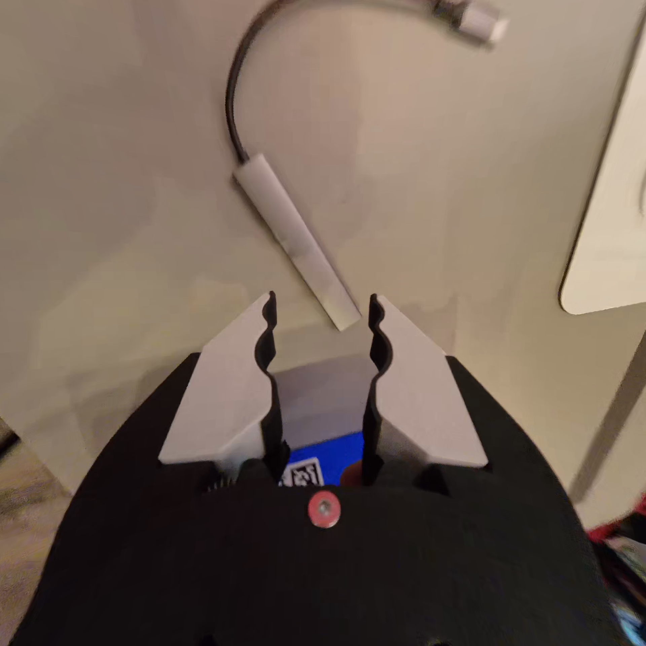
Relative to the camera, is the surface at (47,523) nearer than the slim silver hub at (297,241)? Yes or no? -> no
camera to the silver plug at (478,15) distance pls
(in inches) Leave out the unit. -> 5.7
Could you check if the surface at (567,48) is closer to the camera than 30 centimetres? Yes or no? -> yes
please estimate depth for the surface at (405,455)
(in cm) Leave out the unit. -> 6.6
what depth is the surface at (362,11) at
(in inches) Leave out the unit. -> 5.4
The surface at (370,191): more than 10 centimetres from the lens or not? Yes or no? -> yes
